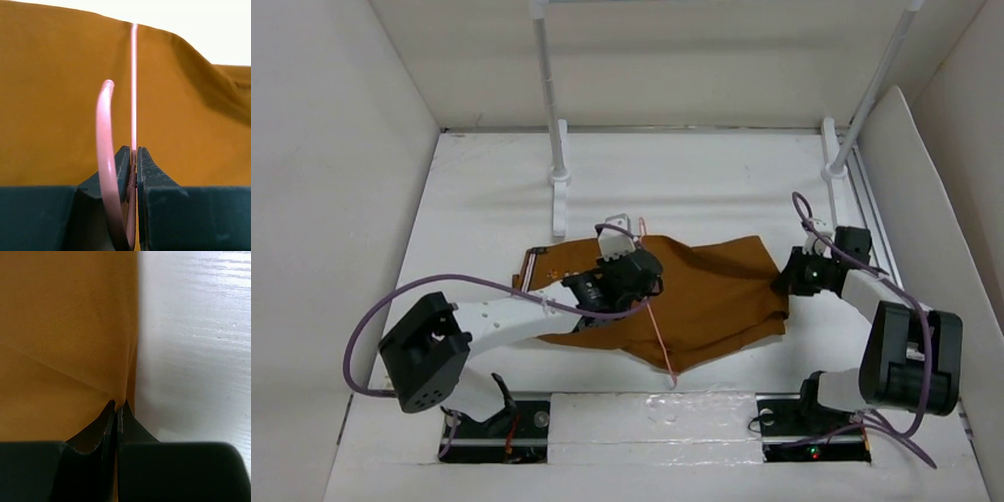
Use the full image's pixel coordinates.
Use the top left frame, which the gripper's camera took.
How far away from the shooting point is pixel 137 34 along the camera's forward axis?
0.743 feet

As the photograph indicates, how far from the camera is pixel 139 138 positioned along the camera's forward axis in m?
0.220

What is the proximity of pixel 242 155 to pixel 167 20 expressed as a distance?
206mm

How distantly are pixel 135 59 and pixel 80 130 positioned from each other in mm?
97

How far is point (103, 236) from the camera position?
60mm

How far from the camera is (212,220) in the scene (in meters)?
0.029

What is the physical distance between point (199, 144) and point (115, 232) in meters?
0.204

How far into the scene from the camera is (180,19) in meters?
0.268

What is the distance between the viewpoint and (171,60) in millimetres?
234

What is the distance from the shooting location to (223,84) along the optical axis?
0.243m

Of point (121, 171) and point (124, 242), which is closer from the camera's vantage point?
point (124, 242)

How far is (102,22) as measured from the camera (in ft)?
0.709

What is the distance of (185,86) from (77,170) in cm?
15.5

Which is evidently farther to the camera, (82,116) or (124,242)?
(82,116)

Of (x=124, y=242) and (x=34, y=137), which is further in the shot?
(x=34, y=137)

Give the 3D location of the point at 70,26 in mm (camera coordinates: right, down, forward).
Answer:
(-54, -98, 208)

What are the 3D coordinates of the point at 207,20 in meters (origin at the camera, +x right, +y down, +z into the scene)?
(0.115, -0.149, 0.280)

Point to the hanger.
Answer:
[134,78]
